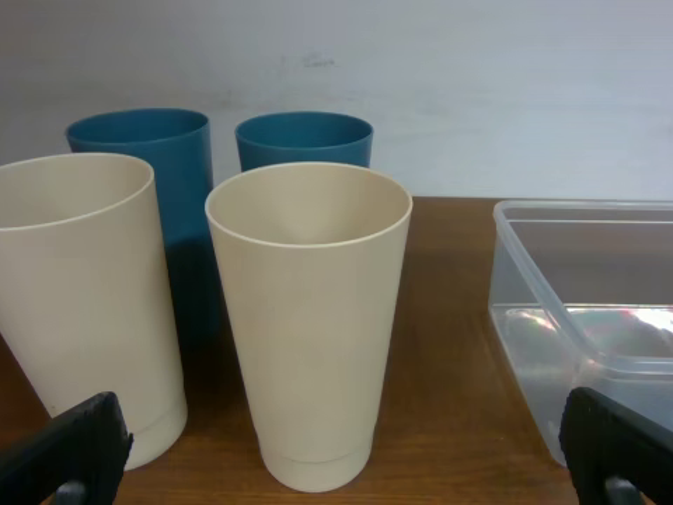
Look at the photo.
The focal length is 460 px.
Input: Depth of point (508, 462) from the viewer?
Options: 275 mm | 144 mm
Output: 275 mm
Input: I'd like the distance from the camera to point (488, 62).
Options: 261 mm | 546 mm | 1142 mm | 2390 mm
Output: 546 mm
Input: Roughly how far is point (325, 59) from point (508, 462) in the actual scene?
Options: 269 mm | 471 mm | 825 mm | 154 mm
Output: 471 mm
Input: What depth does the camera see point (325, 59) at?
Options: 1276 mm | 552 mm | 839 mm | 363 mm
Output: 552 mm
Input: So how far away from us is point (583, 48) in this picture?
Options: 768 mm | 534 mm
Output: 534 mm
